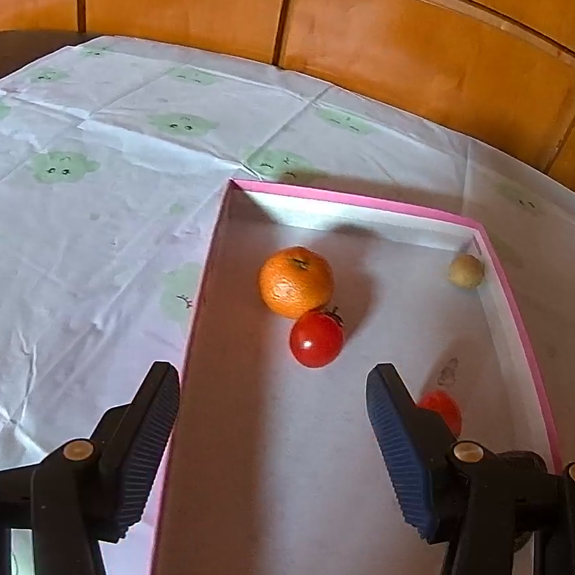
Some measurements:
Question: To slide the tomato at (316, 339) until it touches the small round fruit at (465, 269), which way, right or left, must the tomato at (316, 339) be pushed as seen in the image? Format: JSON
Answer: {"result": "right"}

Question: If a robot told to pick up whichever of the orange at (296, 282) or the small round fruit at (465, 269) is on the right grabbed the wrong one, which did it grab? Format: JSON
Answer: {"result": "the orange"}

